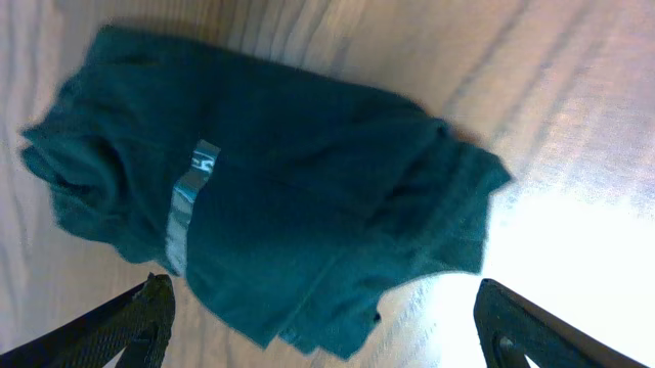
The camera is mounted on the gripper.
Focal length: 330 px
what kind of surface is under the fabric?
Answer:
it's a wood-look surface with visible grain.
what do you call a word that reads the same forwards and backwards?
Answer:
it's called a palindrome, like 'level'.
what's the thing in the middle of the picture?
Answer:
it's a crumpled or loosely folded piece of dark fabric.
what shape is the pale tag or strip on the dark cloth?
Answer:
a narrow, long strip
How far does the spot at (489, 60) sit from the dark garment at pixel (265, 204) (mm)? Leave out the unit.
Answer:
112
